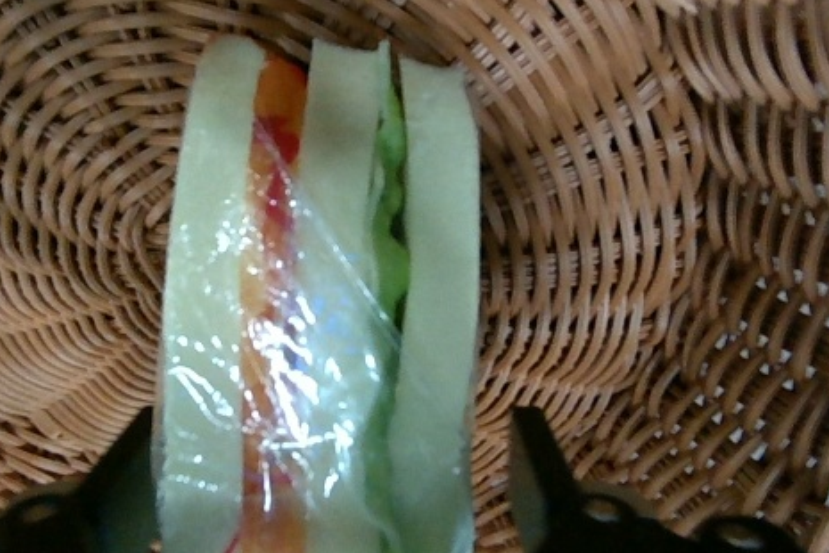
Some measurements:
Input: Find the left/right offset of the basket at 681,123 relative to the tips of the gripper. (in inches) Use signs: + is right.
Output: 3
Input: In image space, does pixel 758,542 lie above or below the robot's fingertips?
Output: Below
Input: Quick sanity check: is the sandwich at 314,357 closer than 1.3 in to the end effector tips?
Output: Nope
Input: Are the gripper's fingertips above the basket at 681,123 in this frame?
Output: Nope
